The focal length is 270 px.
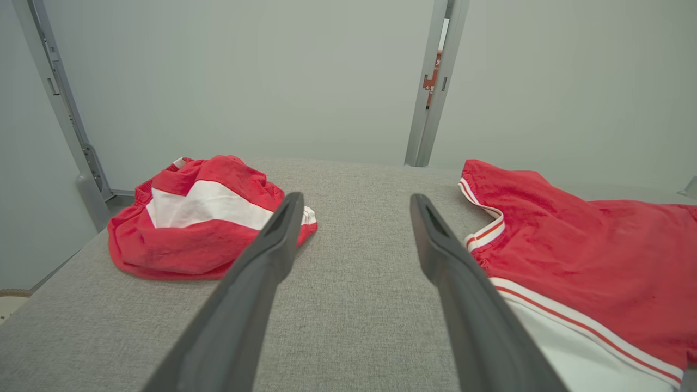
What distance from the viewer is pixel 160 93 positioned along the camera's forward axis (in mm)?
707

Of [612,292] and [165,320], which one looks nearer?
[165,320]

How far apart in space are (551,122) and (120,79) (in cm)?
121.2

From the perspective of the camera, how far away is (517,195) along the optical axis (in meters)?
0.347

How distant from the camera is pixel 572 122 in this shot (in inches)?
29.77

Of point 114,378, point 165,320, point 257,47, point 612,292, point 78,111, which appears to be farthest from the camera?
point 78,111

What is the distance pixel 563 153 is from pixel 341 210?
831 millimetres

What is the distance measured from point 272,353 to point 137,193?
0.957ft

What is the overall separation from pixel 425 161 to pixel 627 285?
61.0cm

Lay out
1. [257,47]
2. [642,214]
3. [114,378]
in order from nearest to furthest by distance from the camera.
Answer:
[114,378], [642,214], [257,47]

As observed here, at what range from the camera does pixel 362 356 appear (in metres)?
0.197

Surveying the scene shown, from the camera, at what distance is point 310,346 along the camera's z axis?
200mm

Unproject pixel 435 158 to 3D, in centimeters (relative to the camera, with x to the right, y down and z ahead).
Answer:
(26.5, -9.4, 81.4)

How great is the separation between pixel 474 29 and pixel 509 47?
10.7cm

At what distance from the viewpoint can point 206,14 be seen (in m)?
0.620

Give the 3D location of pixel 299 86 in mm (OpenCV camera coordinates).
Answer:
(-132, -274, 705)

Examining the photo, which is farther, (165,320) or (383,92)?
(383,92)

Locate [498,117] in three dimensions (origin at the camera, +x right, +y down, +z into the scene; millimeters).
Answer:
(427, -204, 751)

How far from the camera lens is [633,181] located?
0.842m

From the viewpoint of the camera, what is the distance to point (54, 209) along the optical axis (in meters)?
0.537

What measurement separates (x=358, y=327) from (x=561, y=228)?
26.1 centimetres

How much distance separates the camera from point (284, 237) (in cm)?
8.3

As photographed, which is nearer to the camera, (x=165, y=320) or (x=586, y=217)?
(x=165, y=320)
